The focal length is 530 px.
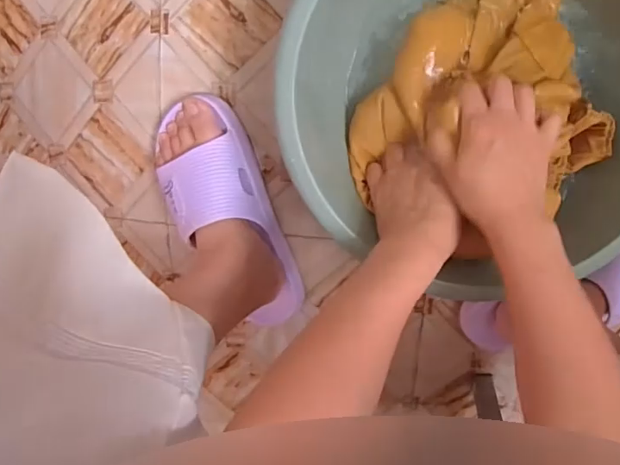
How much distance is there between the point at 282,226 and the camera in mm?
581

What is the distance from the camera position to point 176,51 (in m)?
0.520

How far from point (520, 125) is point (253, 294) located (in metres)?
0.301

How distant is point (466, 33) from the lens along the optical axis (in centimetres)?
43.7

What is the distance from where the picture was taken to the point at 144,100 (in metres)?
0.547

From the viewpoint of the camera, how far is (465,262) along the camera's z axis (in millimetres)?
464

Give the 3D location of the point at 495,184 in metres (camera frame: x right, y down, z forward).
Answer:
(0.138, -0.035, 0.378)

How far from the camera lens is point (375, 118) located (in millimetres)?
466

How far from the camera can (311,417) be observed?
31.7 centimetres

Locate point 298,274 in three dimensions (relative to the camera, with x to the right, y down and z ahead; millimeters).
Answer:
(-13, 47, 590)

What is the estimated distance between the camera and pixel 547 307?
329 mm

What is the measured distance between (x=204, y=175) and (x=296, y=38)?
187 millimetres

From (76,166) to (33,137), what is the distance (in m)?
0.072

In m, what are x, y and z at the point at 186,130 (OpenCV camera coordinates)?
(-0.127, -0.101, 0.524)

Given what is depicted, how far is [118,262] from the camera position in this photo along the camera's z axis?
1.118ft

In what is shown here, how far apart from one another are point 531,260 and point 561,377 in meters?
0.089
